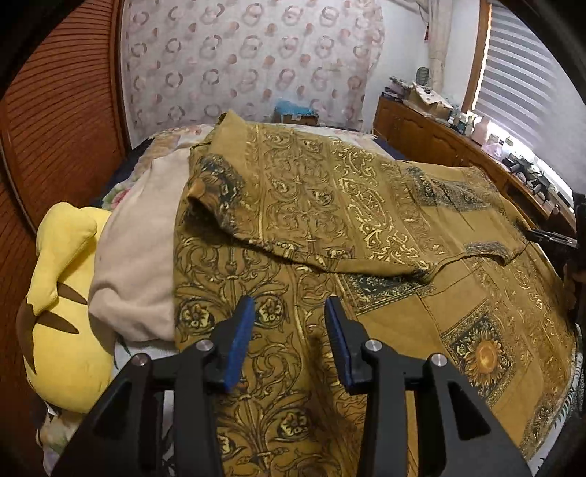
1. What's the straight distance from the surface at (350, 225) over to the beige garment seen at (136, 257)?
172 mm
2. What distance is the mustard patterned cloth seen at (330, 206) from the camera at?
206 mm
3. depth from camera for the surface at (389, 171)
259 mm
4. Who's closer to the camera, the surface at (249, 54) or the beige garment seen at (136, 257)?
the beige garment seen at (136, 257)
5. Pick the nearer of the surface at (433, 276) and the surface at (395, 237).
the surface at (433, 276)
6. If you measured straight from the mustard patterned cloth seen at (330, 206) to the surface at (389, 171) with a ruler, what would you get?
119 mm
